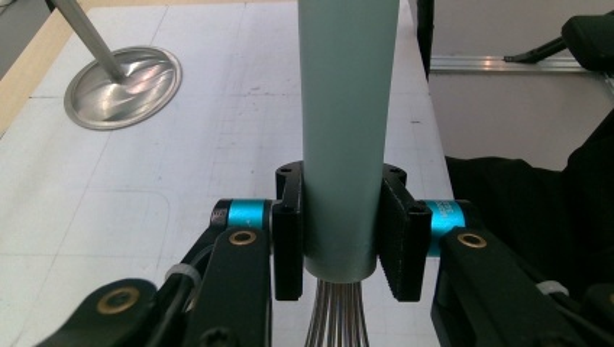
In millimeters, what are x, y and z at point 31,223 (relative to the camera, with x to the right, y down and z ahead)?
(-276, 50, 312)

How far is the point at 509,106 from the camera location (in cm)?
109.3

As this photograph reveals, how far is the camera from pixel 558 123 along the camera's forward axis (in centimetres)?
104.8

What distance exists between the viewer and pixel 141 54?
0.424 m

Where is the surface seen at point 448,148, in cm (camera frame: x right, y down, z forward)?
(46.3, -8.4, 103.0)

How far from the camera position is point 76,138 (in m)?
0.365

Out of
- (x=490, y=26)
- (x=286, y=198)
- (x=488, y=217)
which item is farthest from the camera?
(x=490, y=26)

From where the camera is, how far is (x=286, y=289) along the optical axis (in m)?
0.081

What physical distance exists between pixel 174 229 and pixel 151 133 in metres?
0.128

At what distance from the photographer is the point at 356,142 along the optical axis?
80mm

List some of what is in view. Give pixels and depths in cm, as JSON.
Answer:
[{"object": "handle", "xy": [346, 109], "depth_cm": 7.7}]

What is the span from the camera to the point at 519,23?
130.0 cm

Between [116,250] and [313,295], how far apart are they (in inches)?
7.44

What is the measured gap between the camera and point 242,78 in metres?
0.400

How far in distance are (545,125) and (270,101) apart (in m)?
1.080

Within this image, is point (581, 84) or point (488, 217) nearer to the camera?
point (488, 217)

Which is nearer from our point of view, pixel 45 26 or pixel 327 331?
pixel 327 331

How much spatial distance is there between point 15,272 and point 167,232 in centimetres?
14.0
